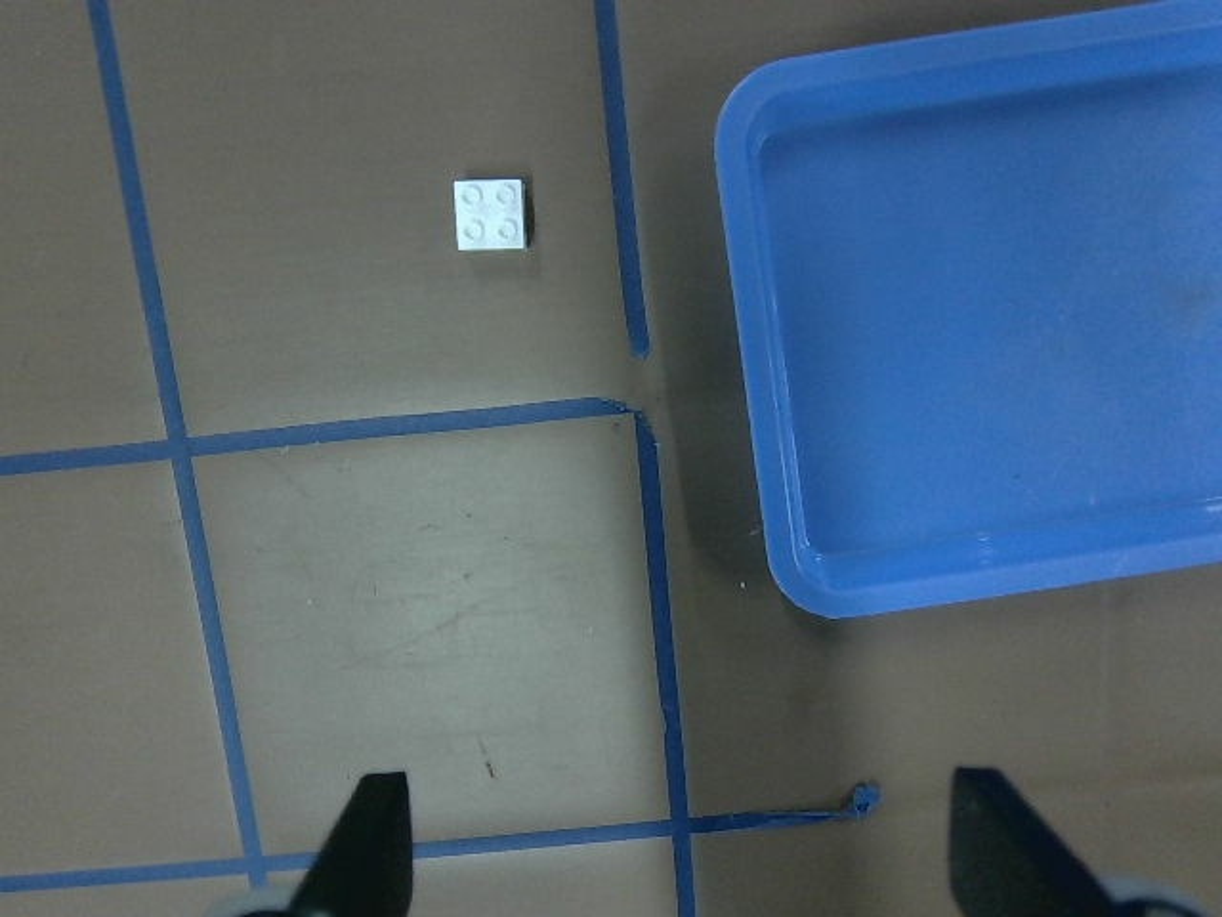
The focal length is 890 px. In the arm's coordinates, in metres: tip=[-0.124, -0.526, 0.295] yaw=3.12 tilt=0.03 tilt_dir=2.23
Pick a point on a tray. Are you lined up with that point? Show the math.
Tray: at (974, 218)
Spot straight below the gripper: (633, 493)
Offset right in the image ≈ 0.172 m
Offset up in the image ≈ 0.135 m
Image right, in the arm's axes = (cos(yaw), sin(yaw)) = (cos(3.12), sin(3.12)) = (-1.000, 0.022)
Image up, in the arm's axes = (-sin(yaw), cos(yaw)) = (-0.022, -1.000)
Move = offset right × image right + offset up × image up = 0.172 × (-1.000, 0.022) + 0.135 × (-0.022, -1.000) = (-0.175, -0.131) m
Target = tip + move = (-0.124, -0.526) + (-0.175, -0.131) = (-0.299, -0.657) m
Length of the move = √((-0.175)² + (-0.131)²) = 0.219 m
Lined up (within 0.02 m)? 0.219 ≥ 0.02, so no
